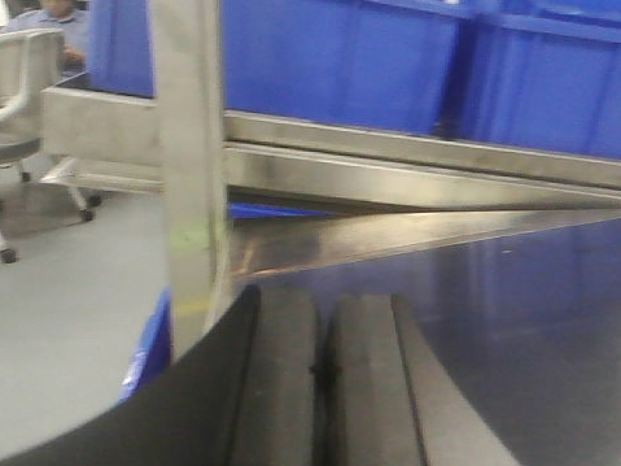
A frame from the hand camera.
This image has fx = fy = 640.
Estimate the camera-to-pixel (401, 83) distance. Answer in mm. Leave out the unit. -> 772
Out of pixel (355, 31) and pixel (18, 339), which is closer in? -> pixel (355, 31)
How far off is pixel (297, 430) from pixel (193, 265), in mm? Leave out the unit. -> 597
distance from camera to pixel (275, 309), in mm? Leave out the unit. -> 110
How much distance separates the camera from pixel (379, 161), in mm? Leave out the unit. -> 691
